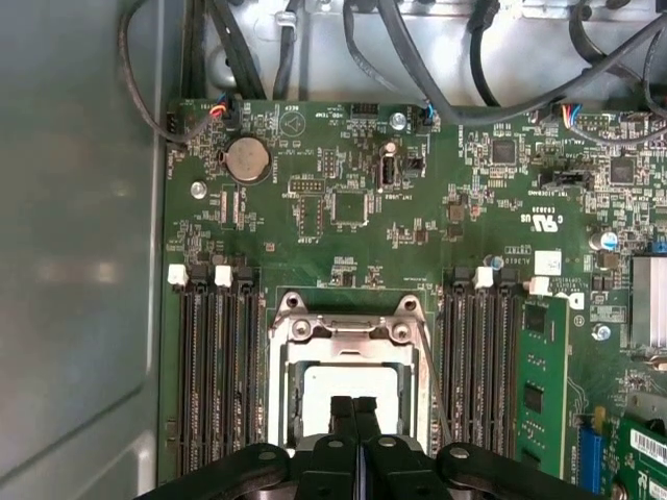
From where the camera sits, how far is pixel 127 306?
0.557 ft

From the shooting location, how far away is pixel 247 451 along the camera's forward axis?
0.351 feet

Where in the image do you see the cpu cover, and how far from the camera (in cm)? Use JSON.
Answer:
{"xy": [350, 328], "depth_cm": 19.1}

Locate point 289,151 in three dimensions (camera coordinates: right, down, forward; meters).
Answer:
(-0.020, -0.049, 0.198)

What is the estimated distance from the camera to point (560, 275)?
198 mm

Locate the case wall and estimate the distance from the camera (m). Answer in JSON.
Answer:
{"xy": [72, 260], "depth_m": 0.132}

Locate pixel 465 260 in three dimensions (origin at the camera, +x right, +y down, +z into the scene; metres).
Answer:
(0.064, 0.003, 0.197)

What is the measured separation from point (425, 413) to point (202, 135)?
0.17m

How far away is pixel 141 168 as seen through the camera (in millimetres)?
178

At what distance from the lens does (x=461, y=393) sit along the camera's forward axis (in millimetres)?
195

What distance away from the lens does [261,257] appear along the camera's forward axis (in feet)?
0.65

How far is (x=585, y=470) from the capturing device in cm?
19.2

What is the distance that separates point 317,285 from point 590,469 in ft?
0.50

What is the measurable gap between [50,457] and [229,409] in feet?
0.26

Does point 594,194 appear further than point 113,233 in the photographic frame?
Yes

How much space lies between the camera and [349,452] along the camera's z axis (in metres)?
0.11

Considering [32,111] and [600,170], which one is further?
[600,170]

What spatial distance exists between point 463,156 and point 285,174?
8.6cm

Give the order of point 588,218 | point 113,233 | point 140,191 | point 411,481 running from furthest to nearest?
1. point 588,218
2. point 140,191
3. point 113,233
4. point 411,481
